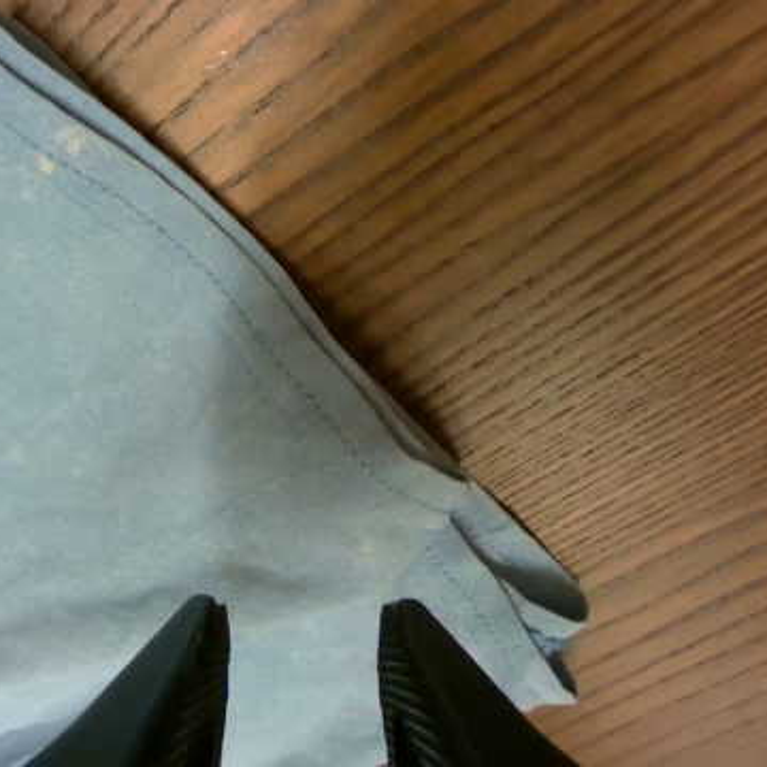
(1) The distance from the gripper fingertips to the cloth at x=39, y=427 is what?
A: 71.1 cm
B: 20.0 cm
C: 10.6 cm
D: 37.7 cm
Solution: C
